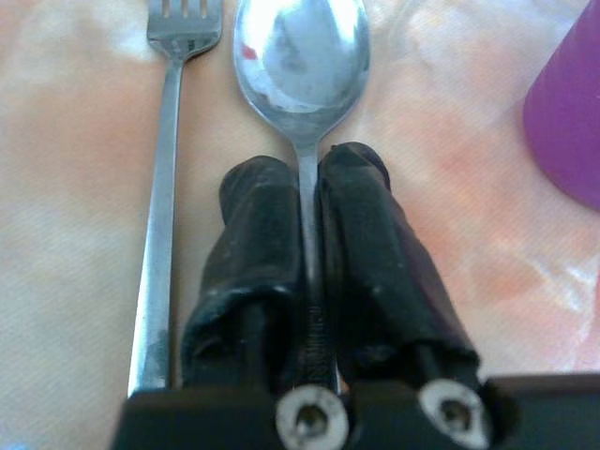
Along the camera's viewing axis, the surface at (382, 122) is 11.3 centimeters out.
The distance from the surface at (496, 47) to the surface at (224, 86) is 8.9 centimeters.
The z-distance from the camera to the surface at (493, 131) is 11.2 centimeters.
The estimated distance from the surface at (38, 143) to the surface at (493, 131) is 13.1 centimeters.
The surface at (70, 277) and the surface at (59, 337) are 1.4 centimeters apart.
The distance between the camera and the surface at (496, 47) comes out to 12.2 centimeters.
